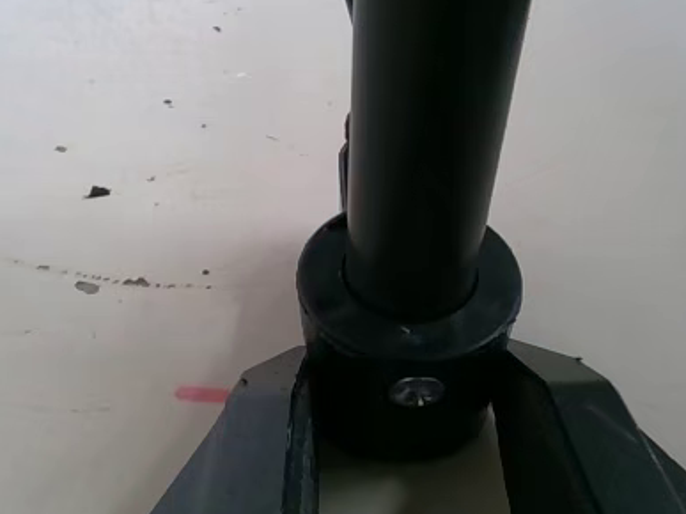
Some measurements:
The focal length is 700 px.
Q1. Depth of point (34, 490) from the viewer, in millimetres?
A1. 93 mm

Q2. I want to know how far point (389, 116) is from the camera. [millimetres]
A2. 68 mm

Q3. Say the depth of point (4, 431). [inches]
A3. 3.9 in

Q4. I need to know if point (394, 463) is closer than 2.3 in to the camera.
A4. no

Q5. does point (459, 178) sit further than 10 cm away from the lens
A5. no

